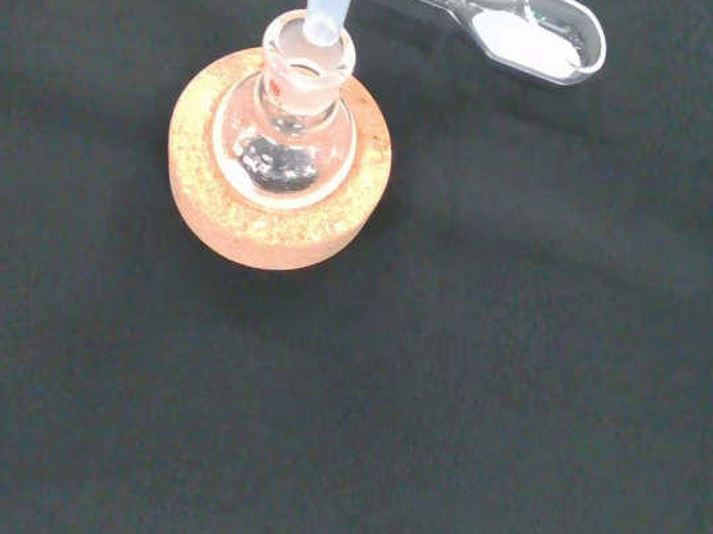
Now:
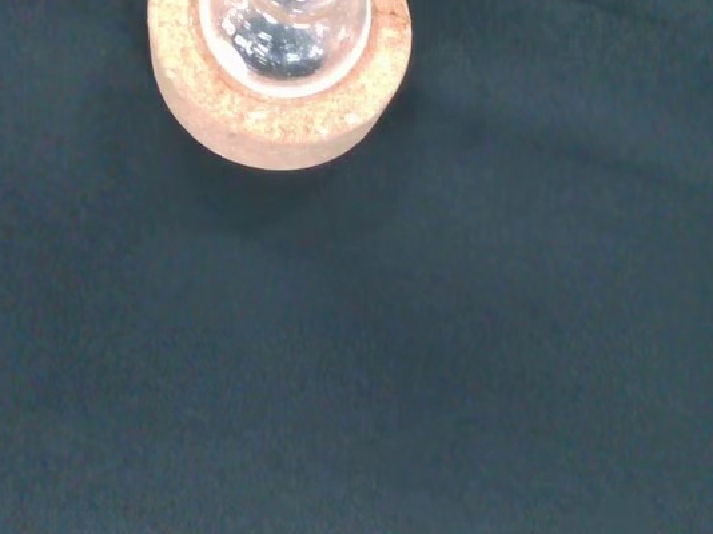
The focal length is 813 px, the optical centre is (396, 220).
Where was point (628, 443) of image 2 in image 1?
[589, 520]
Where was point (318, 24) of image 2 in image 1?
[311, 147]
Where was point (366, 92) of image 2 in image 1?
[352, 204]
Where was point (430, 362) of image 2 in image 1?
[409, 443]
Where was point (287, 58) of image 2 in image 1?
[286, 175]
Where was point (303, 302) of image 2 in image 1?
[296, 388]
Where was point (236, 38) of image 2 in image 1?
[244, 158]
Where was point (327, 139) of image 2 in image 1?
[319, 244]
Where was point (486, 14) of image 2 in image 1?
[458, 135]
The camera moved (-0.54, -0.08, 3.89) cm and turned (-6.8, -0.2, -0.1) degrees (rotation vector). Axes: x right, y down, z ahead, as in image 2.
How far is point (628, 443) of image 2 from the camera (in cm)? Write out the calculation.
In image 1: (589, 520)
Lens distortion: small
Corrected for the turn = (589, 520) rotated by (6.8, 0.2, 0.1) degrees = (585, 415)
Disparity in x = 585 - 628 = -43 px
Pixels from centre = 585 - 396 = 189 px
Depth = (focal length * move right - pixels from centre * move ahead) / disparity = (813 * (-0.54) - 189 * 3.89) / (-43) = (-439.02 - 735.21) / (-43) = -1174.23 / (-43) = 27.3 cm
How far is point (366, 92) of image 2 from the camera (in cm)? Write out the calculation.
In image 1: (352, 204)
Lens distortion: small
Corrected for the turn = (352, 204) rotated by (6.8, 0.2, 0.1) degrees = (355, 107)
Disparity in y = 107 - 92 = 15 px
Pixels from centre = 107 - 220 = -113 px
Depth = (focal length * move down - pixels from centre * move ahead) / disparity = (813 * (-0.08) - (-113) * 3.89) / 15 = (-65.04 - (-439.57)) / 15 = 374.53 / 15 = 25.0 cm
